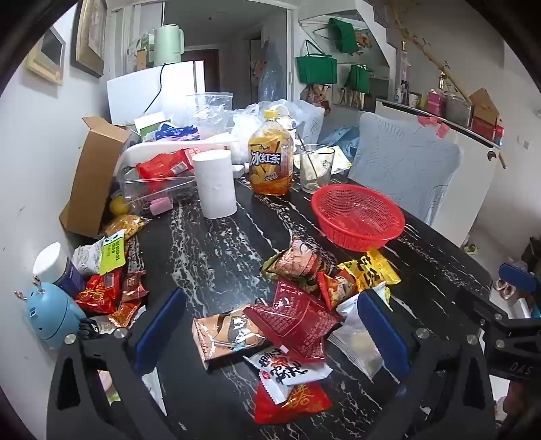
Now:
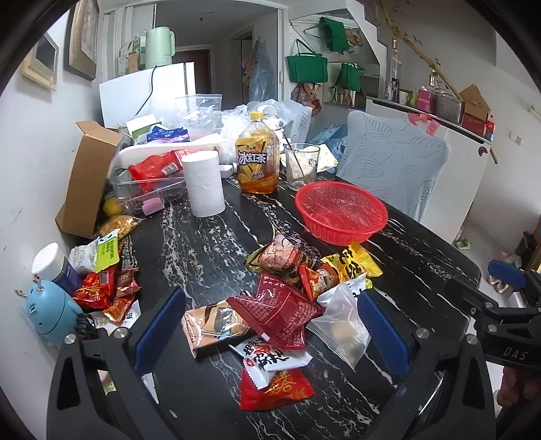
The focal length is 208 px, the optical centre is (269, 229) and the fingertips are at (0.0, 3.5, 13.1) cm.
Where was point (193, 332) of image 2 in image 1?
[205, 342]
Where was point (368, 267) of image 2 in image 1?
[386, 274]
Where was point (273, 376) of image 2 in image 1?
[291, 390]
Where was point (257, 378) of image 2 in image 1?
[275, 392]
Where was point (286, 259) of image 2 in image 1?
[305, 266]
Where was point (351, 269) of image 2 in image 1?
[369, 277]
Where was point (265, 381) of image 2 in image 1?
[283, 395]
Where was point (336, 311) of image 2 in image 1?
[357, 322]
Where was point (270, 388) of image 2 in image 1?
[288, 402]
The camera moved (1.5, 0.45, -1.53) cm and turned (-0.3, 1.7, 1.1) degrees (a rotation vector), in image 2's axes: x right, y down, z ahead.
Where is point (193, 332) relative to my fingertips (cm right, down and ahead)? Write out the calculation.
Same point in image 1: (205, 342)
Lens distortion: too large to triangulate
Depth by eye ≈ 21.1 cm
Right of the camera ≈ -9.0 cm
Down from the camera ≈ 12.2 cm
From the fingertips = (right, down, depth) - fingertips = (-9.0, 12.2, 21.1) - (0.0, 3.5, 13.1) = (-9.0, 8.7, 8.0) cm
Is that point where the fingertips would close? no
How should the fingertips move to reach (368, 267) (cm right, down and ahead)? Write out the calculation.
Same point in image 1: (386, 274)
Lens distortion: too large to triangulate
Depth by eye ≈ 28.6 cm
Right of the camera ≈ 14.9 cm
Down from the camera ≈ 5.8 cm
From the fingertips = (right, down, depth) - fingertips = (14.9, 5.8, 28.6) - (0.0, 3.5, 13.1) = (14.9, 2.3, 15.5) cm
Is that point where the fingertips would close? no
